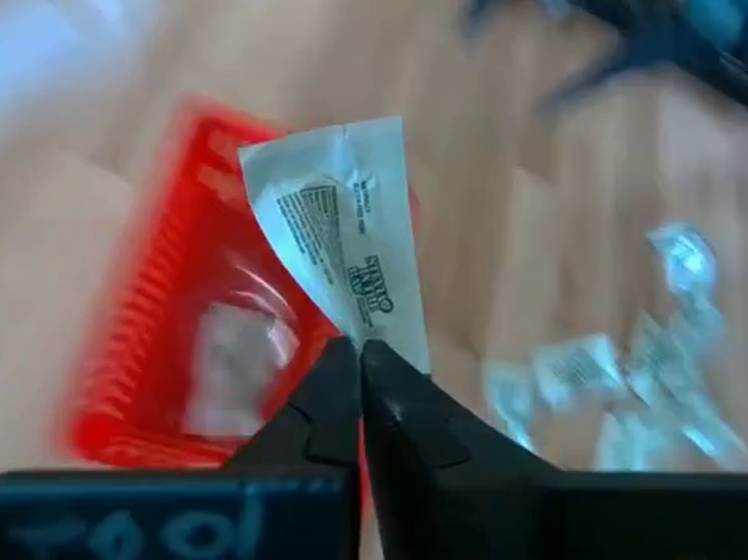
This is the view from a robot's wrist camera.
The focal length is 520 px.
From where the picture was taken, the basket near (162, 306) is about 23.4 centimetres away.
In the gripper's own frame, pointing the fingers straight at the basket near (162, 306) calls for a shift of 8.1 centimetres to the left and 3.6 centimetres down.
